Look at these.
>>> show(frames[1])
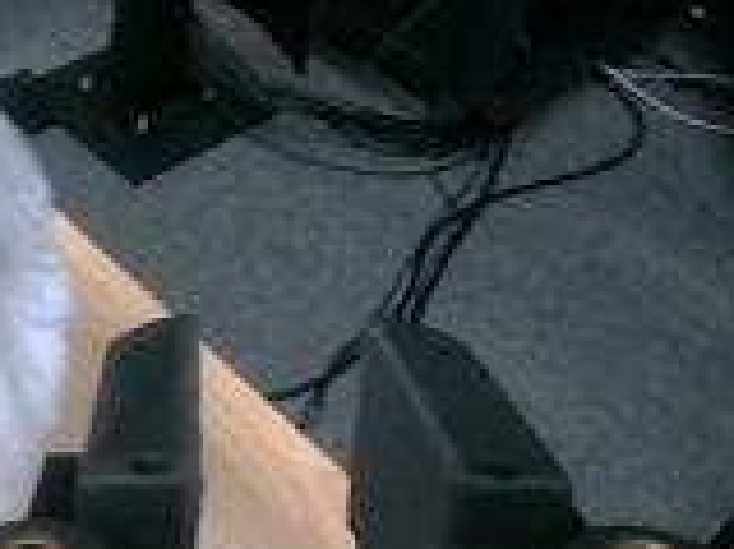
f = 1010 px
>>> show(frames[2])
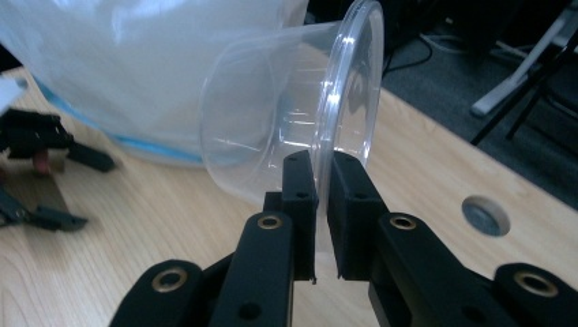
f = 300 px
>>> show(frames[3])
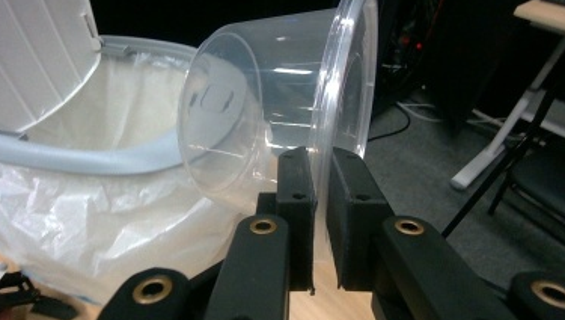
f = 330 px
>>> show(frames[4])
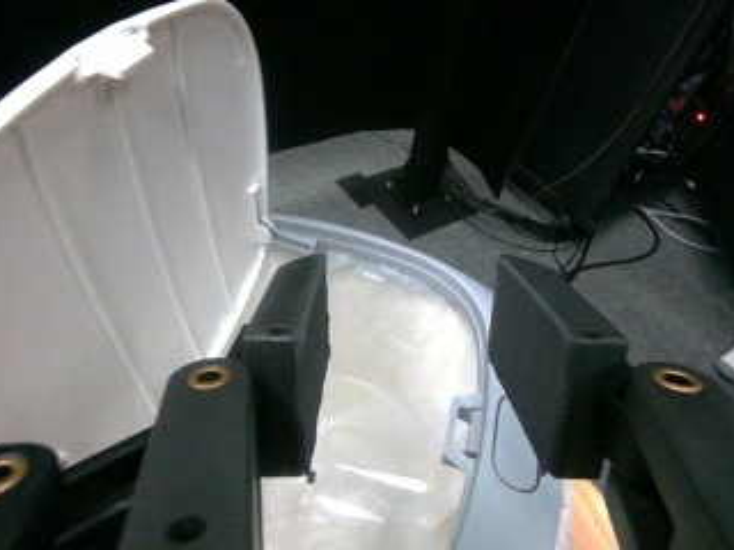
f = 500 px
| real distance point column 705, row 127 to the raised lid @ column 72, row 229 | 197 cm |
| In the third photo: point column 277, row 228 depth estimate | 7 cm |
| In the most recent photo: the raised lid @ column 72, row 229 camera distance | 13 cm |
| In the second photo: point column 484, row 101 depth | 136 cm |
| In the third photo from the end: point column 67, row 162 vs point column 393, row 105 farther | point column 393, row 105 |
